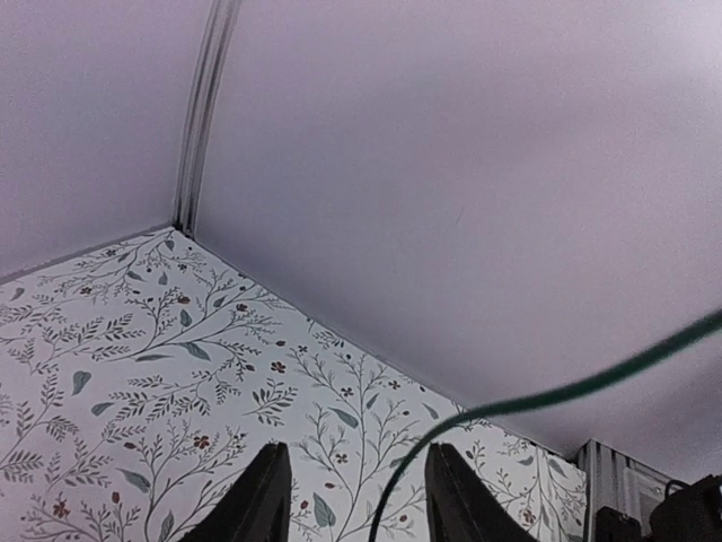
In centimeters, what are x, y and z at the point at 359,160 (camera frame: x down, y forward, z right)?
(-12.9, 46.3, 0.2)

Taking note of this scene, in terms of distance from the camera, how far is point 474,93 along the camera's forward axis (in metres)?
0.376

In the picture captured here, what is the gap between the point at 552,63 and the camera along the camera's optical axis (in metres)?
0.328

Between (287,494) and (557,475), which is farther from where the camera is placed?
(557,475)

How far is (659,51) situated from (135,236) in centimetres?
74.0

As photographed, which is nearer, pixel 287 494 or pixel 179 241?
pixel 287 494

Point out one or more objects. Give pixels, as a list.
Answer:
- green cable [542,398]

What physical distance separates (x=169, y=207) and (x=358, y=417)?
1.531 ft

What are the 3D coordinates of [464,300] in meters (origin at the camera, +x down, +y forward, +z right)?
(0.043, 0.457, 0.130)

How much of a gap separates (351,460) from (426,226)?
273mm

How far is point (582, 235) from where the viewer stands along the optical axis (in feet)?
1.212

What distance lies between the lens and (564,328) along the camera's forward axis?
0.407 meters

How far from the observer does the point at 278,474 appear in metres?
0.082

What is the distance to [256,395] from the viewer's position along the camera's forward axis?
0.357 metres

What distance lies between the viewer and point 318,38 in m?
0.433

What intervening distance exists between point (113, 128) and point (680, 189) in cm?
69.3

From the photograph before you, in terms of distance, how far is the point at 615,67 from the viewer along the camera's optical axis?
0.297m

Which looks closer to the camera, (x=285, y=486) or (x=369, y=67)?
(x=285, y=486)
